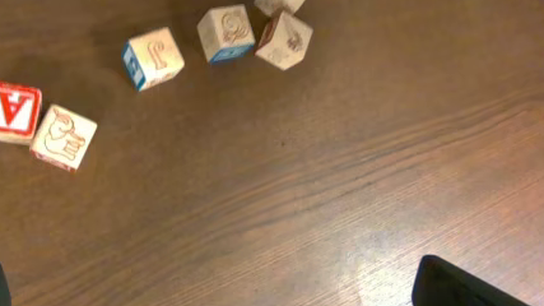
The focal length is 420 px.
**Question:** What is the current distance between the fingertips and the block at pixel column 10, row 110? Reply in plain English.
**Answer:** 7.8 inches in a straight line.

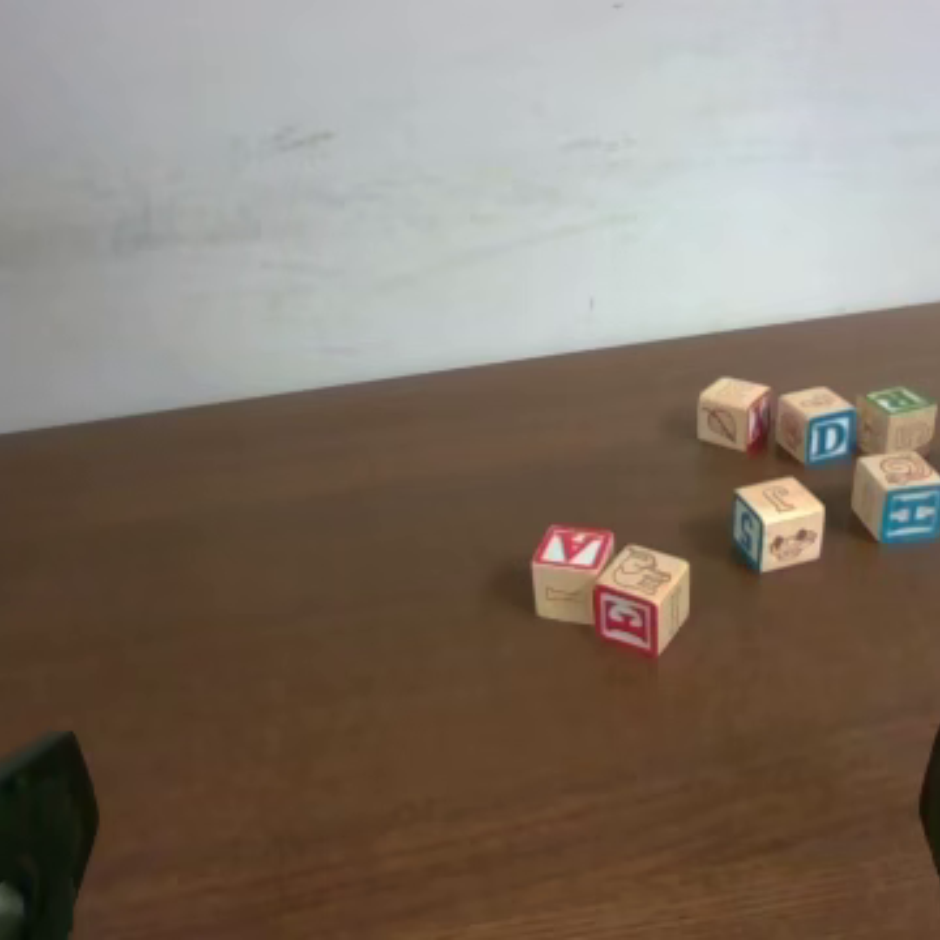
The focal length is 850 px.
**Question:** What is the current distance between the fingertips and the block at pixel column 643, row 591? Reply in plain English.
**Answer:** 9.8 inches in a straight line.

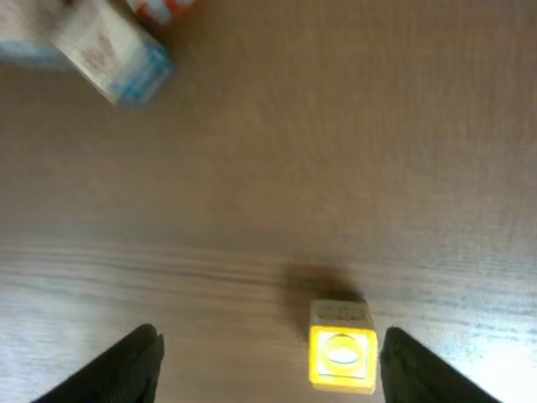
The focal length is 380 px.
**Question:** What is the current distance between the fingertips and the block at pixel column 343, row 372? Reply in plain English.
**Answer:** 3.3 inches in a straight line.

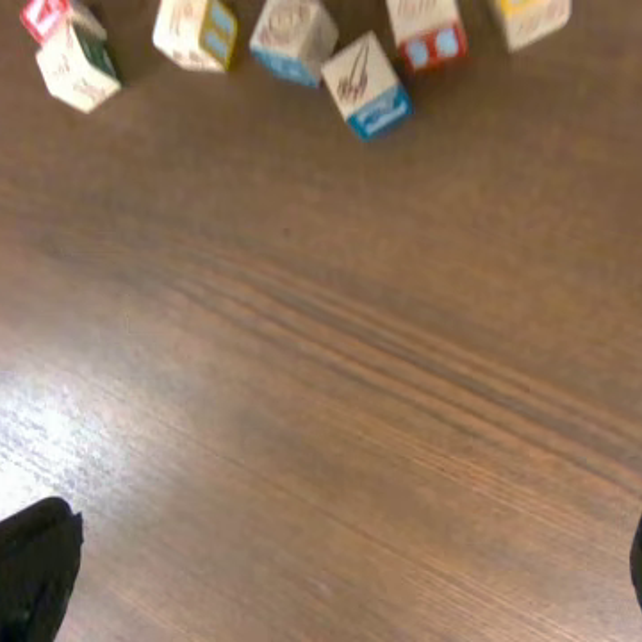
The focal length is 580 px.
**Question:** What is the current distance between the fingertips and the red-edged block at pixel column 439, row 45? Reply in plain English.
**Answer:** 9.6 inches in a straight line.

